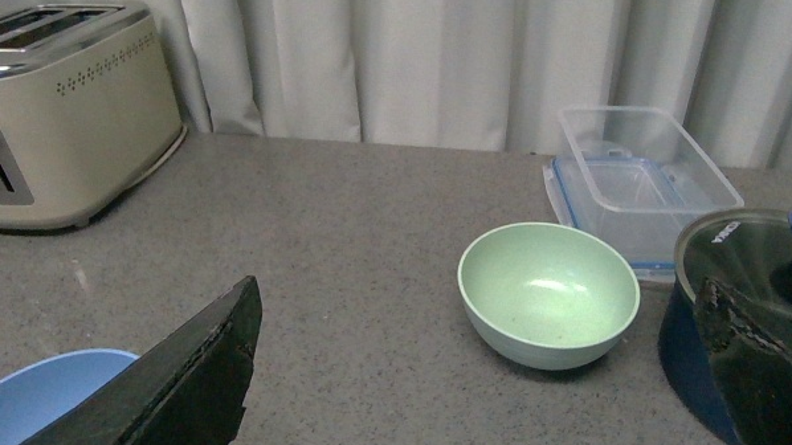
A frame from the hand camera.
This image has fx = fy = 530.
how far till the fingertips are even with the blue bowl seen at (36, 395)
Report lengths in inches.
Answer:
Roughly 5.2 inches.
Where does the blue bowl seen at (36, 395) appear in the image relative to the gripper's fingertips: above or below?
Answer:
In the image, the blue bowl seen at (36, 395) is below the gripper's fingertips.
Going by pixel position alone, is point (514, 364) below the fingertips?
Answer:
Yes.
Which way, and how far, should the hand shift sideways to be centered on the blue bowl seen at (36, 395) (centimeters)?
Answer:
Roughly 24.7 centimeters left.
